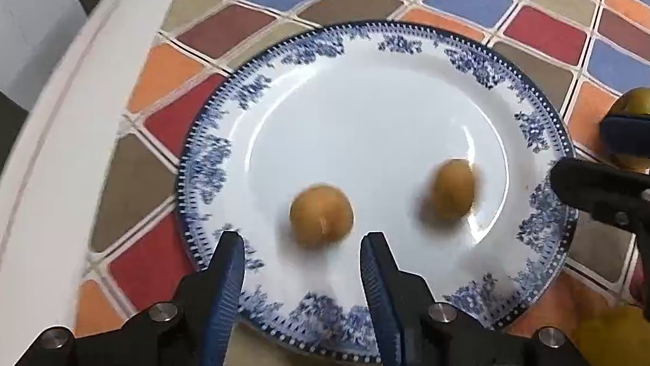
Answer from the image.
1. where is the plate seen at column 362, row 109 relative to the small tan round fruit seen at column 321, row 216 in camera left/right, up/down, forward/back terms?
0.027 m right, then 0.052 m up, then 0.060 m forward
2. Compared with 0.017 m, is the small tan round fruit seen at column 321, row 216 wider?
yes
